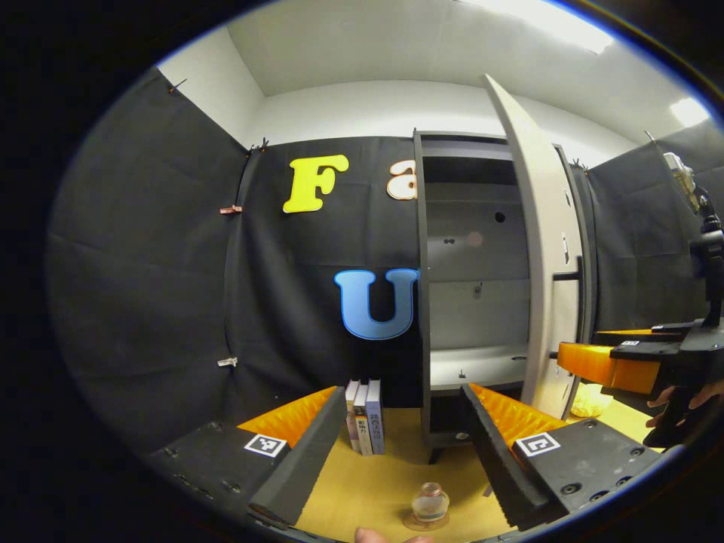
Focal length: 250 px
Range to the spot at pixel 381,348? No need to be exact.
86 centimeters.

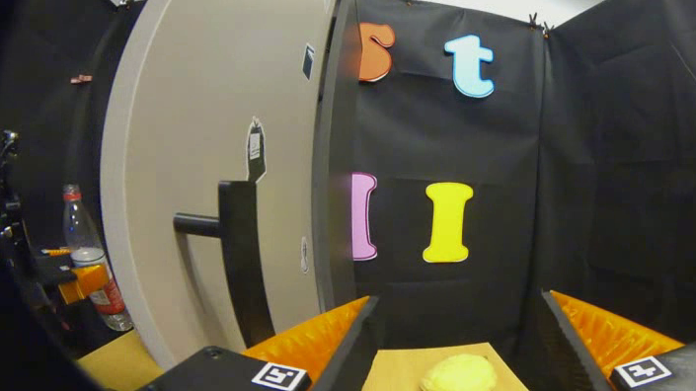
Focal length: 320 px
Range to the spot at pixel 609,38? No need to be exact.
60 centimeters.

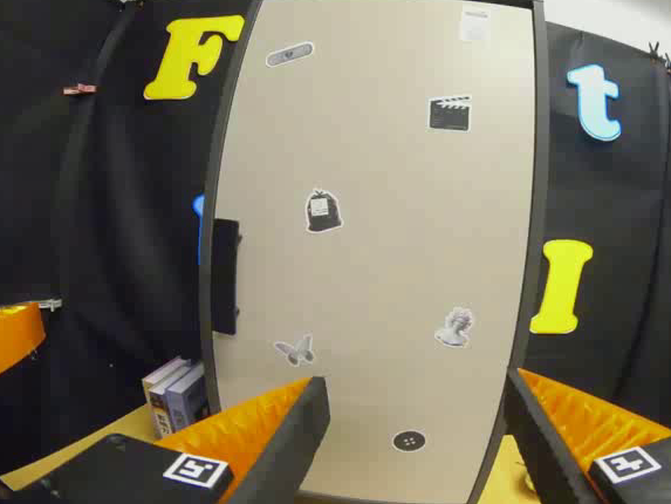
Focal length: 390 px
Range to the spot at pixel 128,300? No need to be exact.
95 centimeters.

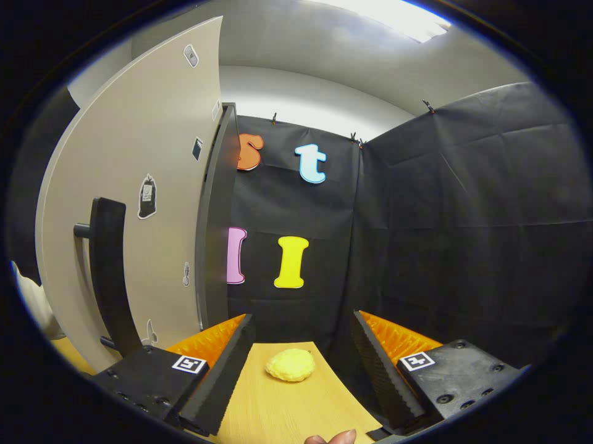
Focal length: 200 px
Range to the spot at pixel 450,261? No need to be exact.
54 centimeters.

